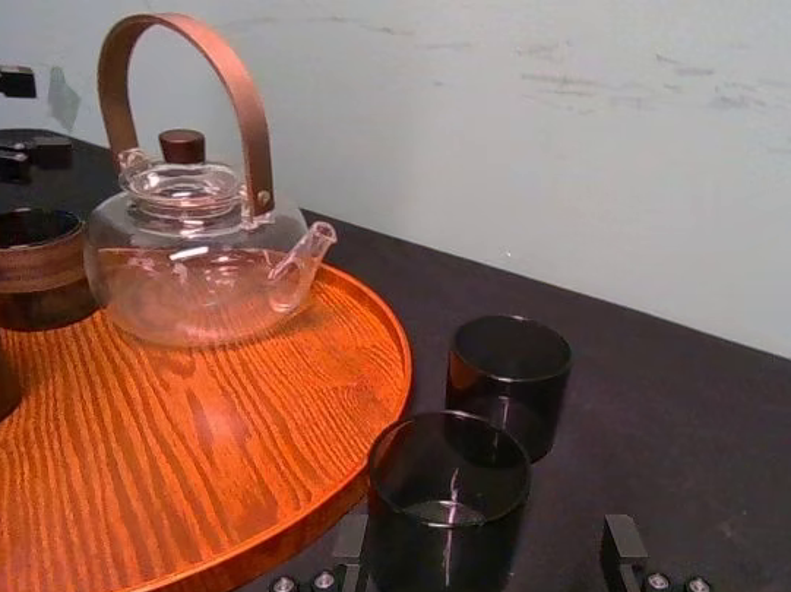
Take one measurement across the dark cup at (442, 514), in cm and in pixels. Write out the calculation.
Actual size ≈ 5.7 cm
Opposite edges: (369, 511), (521, 518)
Size in pixels = √((521 - 369)² + (518 - 511)²) = 152 px
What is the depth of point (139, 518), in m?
0.26
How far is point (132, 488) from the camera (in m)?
0.27
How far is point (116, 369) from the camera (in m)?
0.35
